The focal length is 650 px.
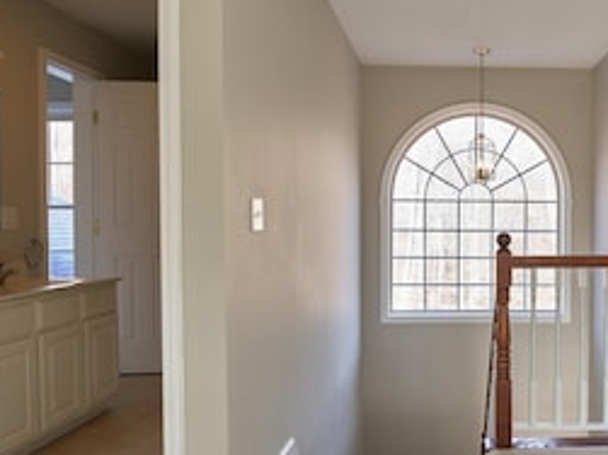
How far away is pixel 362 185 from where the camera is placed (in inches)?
237

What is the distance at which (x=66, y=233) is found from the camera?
301 inches

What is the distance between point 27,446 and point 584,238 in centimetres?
448

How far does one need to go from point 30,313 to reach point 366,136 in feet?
10.9

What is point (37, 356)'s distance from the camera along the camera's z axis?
3614mm

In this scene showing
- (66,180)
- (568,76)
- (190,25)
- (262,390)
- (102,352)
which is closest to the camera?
(190,25)

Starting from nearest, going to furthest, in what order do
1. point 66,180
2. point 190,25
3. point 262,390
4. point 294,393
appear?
point 190,25, point 262,390, point 294,393, point 66,180

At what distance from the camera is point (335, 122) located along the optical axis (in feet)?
15.1

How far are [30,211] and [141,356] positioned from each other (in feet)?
4.58

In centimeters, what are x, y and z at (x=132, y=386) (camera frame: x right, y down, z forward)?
(-110, 111, 500)

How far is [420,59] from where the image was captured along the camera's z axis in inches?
223

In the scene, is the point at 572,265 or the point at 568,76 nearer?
the point at 572,265

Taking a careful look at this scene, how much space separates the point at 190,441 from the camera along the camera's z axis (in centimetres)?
233

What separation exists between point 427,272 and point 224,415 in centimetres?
415

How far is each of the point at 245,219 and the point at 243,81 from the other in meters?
0.50

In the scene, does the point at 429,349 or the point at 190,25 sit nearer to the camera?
the point at 190,25

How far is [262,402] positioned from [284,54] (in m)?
1.54

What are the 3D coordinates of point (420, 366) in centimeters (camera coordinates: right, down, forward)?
(111, 131, 601)

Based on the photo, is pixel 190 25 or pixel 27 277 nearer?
pixel 190 25

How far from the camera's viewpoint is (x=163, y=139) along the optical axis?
7.67 feet

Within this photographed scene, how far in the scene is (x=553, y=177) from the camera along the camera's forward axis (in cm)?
583

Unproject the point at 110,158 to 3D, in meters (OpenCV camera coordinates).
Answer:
(-1.30, -0.50, 5.32)

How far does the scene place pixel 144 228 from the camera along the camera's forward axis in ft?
17.5
